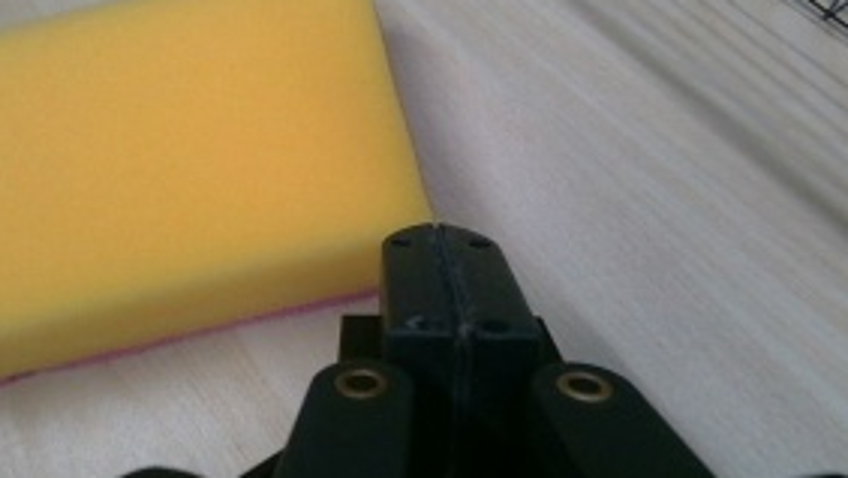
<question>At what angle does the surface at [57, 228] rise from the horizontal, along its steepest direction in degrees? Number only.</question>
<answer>1</answer>
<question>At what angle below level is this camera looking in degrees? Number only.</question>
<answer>69</answer>
